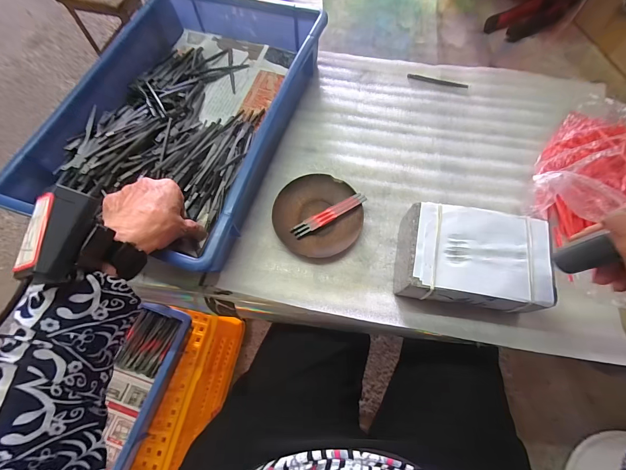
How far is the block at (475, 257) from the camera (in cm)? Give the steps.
Edges: (396, 247), (553, 268)
Real span: about 18.1 cm
Apparent span = sqrt((553 - 396)^2 + (268 - 247)^2) = 158 px
Focal length: about 300 px
Distance from the camera = focal length * real span / apparent span = 300 * 18.1 / 158 = 34.4 cm
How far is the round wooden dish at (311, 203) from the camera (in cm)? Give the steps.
Edges: (271, 216), (364, 216)
Real span: about 12.2 cm
Apparent span = 364 - 271 = 93 px
Distance from the camera = focal length * real span / apparent span = 300 * 12.2 / 93 = 39.4 cm
